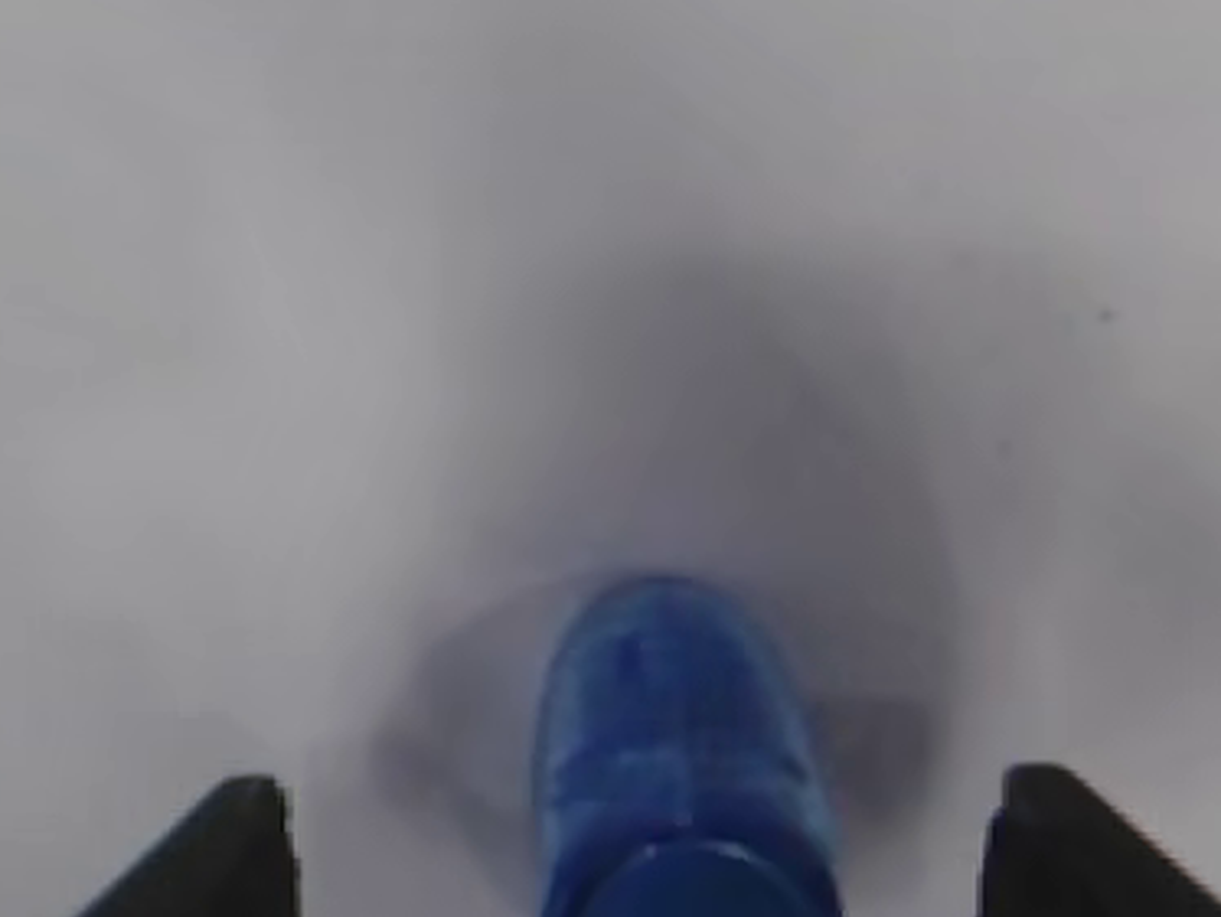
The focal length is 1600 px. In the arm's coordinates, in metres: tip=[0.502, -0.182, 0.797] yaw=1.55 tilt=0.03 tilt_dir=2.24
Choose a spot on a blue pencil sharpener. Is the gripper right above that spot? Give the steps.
Blue pencil sharpener: pixel (683, 872)
Spot straight below the gripper: (630, 821)
Error right in the image ≈ 0.002 m
Error up in the image ≈ 0.012 m (as if seen from straight overhead; perspective puts the point's pixel below the landing spot)
Image right, in the arm's axes = (cos(yaw), sin(yaw)) = (cos(1.55), sin(1.55)) = (0.021, 1.000)
Image up, in the arm's axes = (-sin(yaw), cos(yaw)) = (-1.000, 0.021)
Move = error right · image right + error up · image up = 0.002 · (0.021, 1.000) + 0.012 · (-1.000, 0.021) = (-0.012, 0.002) m
New position = tip + move = (0.502, -0.182) + (-0.012, 0.002) = (0.490, -0.180) m
Distance to move = √((-0.012)² + 0.002²) = 0.012 m
Lined up (within 0.02 m)? 0.012 < 0.02, so yes
